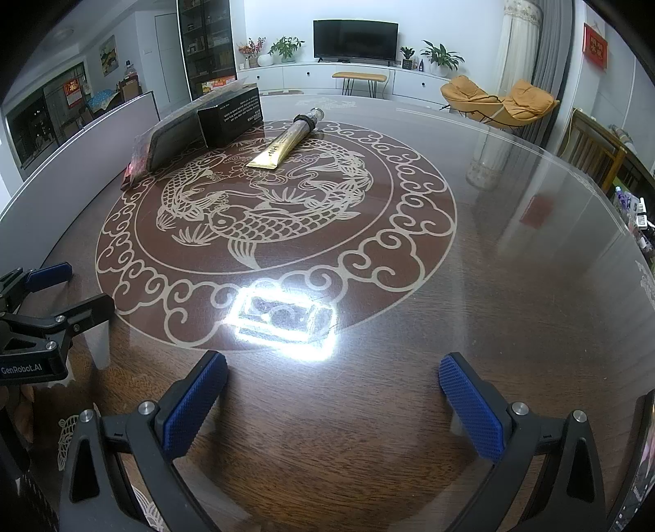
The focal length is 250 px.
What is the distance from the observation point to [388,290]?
129 millimetres

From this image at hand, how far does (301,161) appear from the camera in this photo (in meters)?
0.21

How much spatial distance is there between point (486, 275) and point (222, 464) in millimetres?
172

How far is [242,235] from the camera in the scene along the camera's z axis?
154 mm

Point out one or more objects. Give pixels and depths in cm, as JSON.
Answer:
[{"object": "gold tube", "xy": [285, 143], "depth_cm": 21.5}]

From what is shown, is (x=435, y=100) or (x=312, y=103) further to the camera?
(x=435, y=100)

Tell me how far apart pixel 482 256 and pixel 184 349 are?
18.3 cm

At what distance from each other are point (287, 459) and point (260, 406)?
2.6cm

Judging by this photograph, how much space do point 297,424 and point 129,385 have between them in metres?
0.09

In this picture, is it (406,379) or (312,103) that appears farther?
(312,103)

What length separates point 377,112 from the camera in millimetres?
314

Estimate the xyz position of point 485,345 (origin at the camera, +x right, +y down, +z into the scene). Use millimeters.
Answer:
(79, 33, 109)

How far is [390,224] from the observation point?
159 millimetres

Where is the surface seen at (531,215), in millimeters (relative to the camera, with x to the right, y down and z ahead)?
(188, -62, 176)

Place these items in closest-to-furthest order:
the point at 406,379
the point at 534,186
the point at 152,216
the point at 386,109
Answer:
the point at 406,379, the point at 152,216, the point at 534,186, the point at 386,109

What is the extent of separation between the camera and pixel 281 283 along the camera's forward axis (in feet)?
0.43

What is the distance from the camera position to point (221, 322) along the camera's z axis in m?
0.12

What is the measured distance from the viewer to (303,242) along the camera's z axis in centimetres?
14.9
